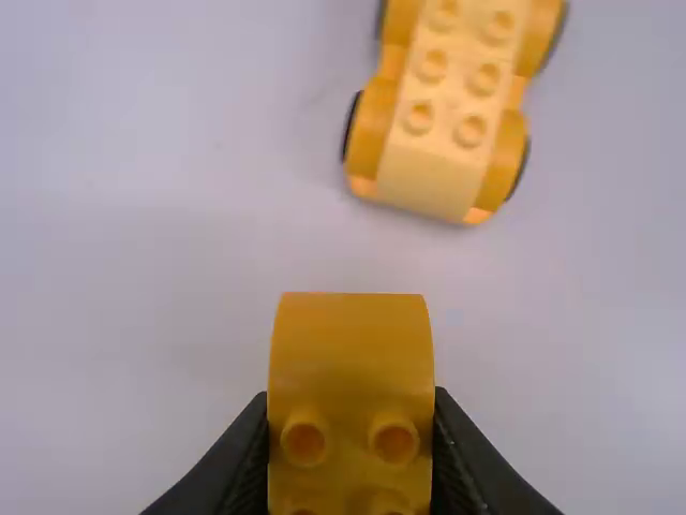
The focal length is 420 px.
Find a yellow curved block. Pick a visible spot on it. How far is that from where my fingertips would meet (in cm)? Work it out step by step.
Where the fingertips would meet: pixel (354, 413), depth ≈ 9.5 cm
Yellow curved block: pixel (351, 364), depth ≈ 8.0 cm
Forward = object depth - fingertip depth = 8.0 - 9.5 = -1.5 cm
Right of the fingertips ≈ -0.1 cm
Down from the fingertips ≈ -1.5 cm
Straight-line distance = √(forward² + right² + down²) = √((-1.5)² + (-0.1)² + (-1.5)²) = 2.1 cm
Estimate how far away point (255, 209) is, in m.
0.169
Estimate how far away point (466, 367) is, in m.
0.165
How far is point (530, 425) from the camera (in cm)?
16.4
